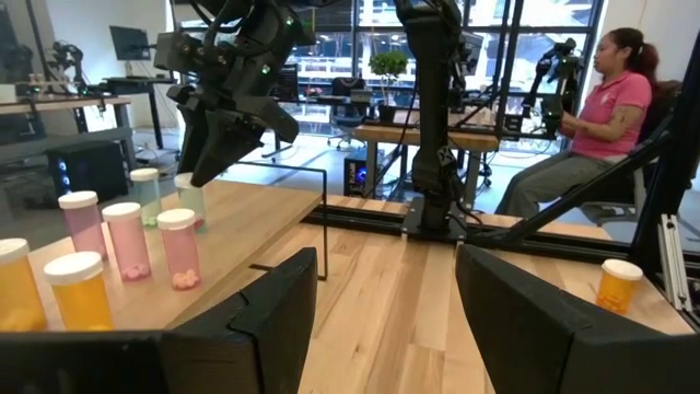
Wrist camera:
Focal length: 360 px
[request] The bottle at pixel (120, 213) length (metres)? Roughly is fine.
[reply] Somewhere around 0.07m.
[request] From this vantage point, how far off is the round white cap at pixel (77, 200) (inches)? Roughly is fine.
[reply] Maybe 12in.
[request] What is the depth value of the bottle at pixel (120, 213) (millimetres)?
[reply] I'd say 279mm.
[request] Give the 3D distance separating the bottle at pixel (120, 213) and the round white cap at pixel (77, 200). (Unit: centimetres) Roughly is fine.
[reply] That's roughly 6cm.
